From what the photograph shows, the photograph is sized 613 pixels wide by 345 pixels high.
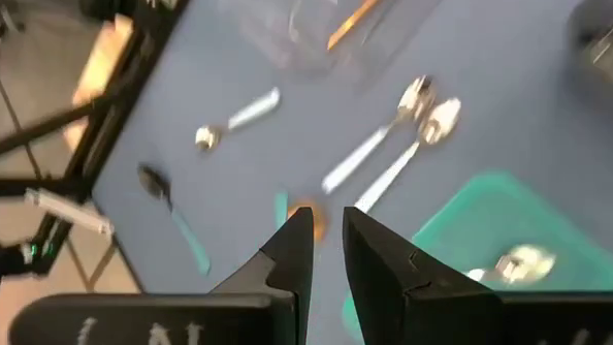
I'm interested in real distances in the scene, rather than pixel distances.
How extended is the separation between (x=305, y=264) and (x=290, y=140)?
1.159 feet

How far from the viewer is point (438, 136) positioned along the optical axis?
32.7 centimetres

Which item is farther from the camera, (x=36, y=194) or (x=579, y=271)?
(x=36, y=194)

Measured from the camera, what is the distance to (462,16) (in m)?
0.319

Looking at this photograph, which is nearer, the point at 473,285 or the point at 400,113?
the point at 473,285

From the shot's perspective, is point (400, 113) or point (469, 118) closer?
point (469, 118)

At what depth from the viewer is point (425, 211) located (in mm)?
337

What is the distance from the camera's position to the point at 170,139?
0.535m

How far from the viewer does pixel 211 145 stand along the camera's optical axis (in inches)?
18.96

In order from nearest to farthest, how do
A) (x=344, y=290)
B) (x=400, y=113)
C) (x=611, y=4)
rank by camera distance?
(x=611, y=4) → (x=400, y=113) → (x=344, y=290)

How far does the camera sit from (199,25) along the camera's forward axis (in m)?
0.500

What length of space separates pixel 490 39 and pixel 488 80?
0.037 m

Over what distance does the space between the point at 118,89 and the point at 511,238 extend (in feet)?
1.959

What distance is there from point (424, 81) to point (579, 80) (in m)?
0.123

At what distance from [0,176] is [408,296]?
70.2cm

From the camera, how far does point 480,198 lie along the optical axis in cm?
31.2

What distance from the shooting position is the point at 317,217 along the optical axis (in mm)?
399

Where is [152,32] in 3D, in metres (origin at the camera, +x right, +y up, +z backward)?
(-0.244, 0.221, -0.521)

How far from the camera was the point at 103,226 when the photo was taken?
24.35 inches

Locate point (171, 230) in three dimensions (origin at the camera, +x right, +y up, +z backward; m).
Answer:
(-0.215, -0.093, -0.535)

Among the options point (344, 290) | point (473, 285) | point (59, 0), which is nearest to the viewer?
point (473, 285)

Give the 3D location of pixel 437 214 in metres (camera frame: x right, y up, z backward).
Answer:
(0.128, -0.041, -0.331)

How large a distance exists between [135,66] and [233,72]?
0.689ft
